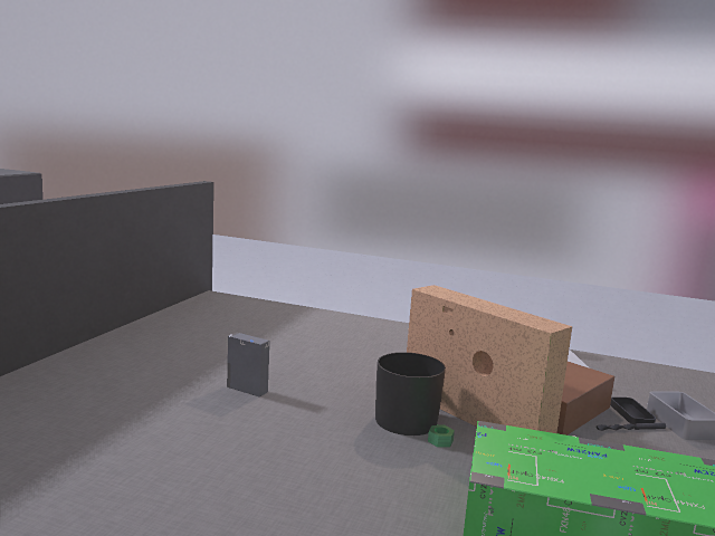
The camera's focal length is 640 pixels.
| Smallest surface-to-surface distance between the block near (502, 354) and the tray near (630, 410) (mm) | 130 millimeters |
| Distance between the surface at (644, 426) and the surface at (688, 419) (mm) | 50 millimeters |
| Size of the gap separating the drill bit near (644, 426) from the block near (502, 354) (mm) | 73 millimeters |
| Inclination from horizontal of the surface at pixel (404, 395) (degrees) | 88° |
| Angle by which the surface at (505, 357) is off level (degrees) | 90° |
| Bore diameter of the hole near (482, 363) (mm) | 30 millimeters |
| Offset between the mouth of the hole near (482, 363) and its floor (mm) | 17 millimeters |
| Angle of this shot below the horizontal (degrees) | 13° |
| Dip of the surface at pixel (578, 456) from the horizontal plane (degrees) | 0° |
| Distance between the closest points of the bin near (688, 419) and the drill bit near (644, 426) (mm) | 6 millimeters |
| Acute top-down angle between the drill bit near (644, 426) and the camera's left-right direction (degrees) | 11° |
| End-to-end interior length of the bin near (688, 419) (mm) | 76 millimeters |
